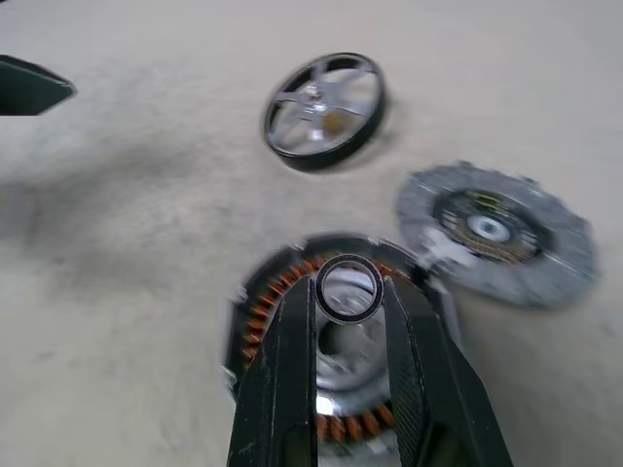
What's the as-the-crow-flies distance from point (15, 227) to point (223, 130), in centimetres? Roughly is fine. Straight line: 15 centimetres.
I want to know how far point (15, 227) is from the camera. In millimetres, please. It's 244 millimetres away.
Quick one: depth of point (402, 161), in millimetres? Close to 222 millimetres.
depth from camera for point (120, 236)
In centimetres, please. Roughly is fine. Approximately 23 centimetres.
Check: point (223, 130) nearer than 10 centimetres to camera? nope
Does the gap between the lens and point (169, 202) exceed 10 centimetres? yep
